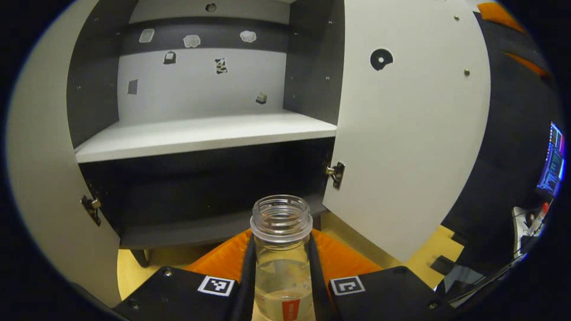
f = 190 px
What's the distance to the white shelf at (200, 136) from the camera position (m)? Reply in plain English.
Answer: The range from the camera to the white shelf at (200, 136) is 0.258 m.
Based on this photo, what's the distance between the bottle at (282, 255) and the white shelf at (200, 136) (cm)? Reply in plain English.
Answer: The distance of the bottle at (282, 255) from the white shelf at (200, 136) is about 22.1 cm.
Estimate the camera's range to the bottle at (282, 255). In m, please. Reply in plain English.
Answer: Seen from the camera, the bottle at (282, 255) lies at a depth of 0.115 m.
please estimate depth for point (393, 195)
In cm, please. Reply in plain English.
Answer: Along the camera's viewing axis, point (393, 195) is 23.4 cm out.
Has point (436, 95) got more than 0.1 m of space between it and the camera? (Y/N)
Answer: Y
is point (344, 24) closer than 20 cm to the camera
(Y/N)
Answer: N
